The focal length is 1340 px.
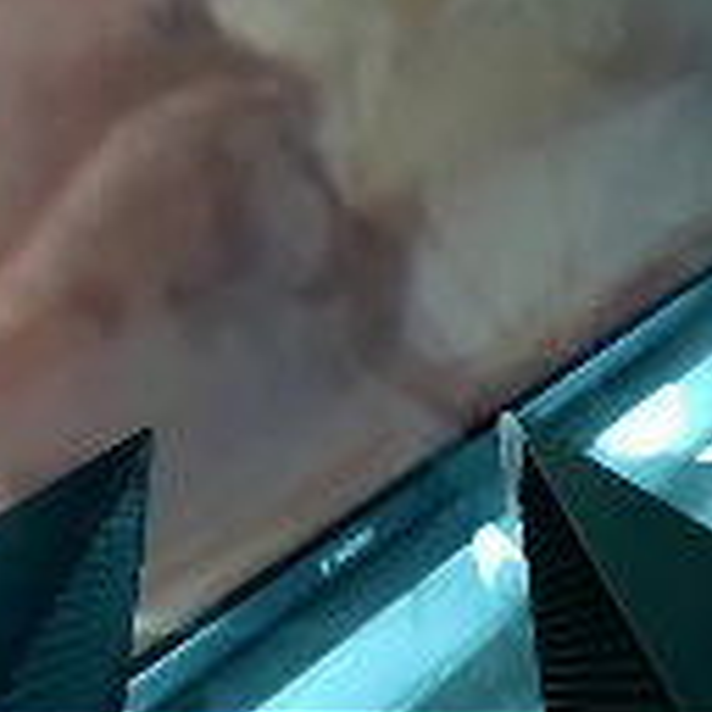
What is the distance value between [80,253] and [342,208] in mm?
113

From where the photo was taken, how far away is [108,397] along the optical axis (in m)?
0.399

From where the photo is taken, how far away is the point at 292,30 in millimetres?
437

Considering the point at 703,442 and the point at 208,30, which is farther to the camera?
the point at 703,442

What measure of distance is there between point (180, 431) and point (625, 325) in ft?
0.891

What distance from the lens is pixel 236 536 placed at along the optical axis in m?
0.452

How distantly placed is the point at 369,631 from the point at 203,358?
4.83 inches

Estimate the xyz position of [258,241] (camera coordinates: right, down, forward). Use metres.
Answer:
(-0.032, -0.038, 0.439)

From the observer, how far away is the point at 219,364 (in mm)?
433

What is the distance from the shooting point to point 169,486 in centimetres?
42.3

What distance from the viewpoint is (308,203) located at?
0.454 metres

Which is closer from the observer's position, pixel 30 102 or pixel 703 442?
pixel 30 102

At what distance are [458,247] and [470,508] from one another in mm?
103

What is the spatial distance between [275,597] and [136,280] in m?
0.130

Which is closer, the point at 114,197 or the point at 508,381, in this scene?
the point at 114,197

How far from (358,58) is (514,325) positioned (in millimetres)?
144

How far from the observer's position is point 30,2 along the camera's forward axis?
361 mm

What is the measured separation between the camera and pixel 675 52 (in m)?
0.625

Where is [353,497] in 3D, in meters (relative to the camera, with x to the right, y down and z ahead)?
(-0.001, 0.052, 0.494)

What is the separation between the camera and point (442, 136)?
503mm

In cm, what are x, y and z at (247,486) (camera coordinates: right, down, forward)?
(-3.6, 4.4, 45.2)
